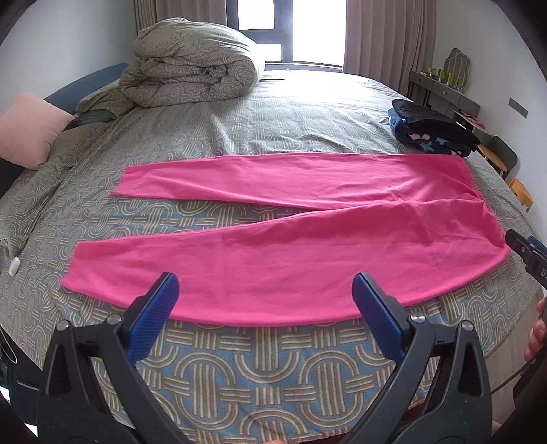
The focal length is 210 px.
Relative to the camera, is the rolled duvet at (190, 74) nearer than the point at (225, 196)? no
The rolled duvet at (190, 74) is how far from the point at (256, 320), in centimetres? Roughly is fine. 88
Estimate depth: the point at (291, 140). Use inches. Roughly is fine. 17
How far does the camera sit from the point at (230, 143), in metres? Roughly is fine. 0.45
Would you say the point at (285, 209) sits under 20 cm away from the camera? no
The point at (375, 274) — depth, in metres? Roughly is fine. 0.21
